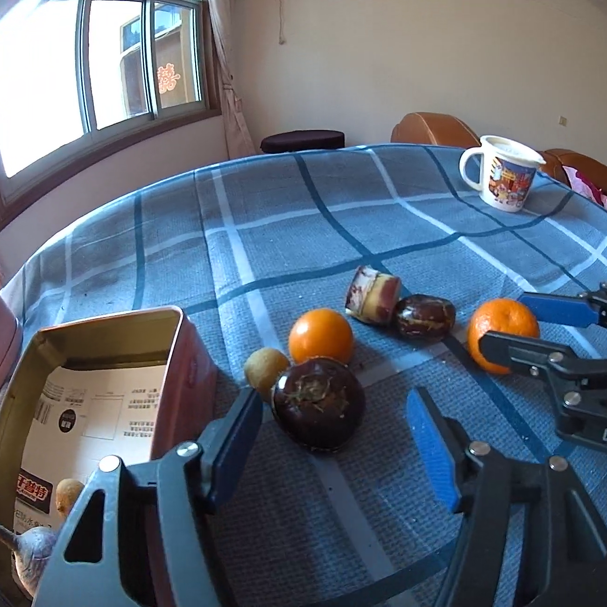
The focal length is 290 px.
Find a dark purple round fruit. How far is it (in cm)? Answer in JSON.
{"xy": [318, 399], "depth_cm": 11.8}
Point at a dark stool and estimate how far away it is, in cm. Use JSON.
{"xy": [294, 140], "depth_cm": 163.2}
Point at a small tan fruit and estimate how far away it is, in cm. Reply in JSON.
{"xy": [266, 363], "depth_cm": 13.9}
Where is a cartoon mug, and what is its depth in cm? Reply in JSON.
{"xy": [510, 165], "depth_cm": 29.2}
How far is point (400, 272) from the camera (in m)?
0.23
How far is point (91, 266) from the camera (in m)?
0.23
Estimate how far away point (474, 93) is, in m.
1.57
